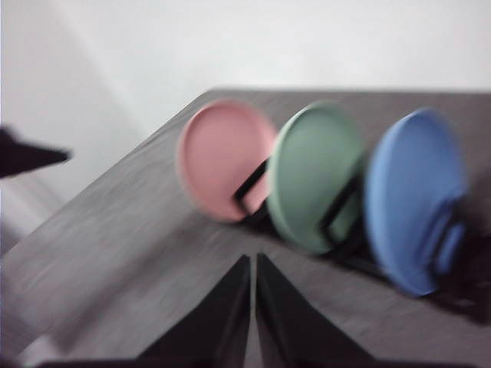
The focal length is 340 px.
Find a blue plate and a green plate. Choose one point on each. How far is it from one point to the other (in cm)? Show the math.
Blue plate: at (415, 184), depth: about 40.0 cm
Green plate: at (317, 151), depth: about 47.0 cm
Gap across the image: about 10.8 cm
Depth gap = 47.0 - 40.0 = 7.0 cm
Distance = sqrt(gap across the image^2 + depth gap^2) = sqrt(10.8^2 + 7.0^2) = 12.9 cm
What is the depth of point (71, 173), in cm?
154.9
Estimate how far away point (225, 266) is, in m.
0.546
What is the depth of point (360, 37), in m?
0.730
